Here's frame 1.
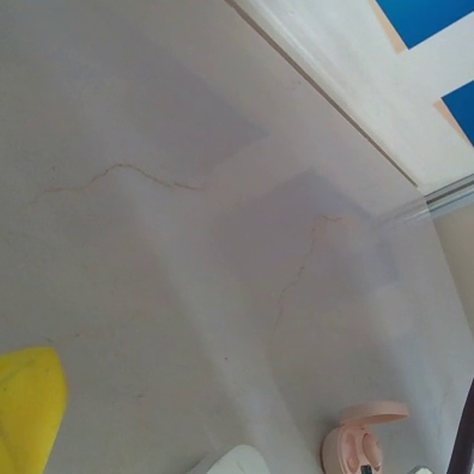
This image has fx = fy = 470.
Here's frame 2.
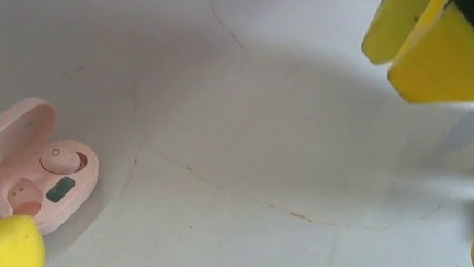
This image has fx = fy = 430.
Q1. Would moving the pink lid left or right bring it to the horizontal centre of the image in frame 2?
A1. right

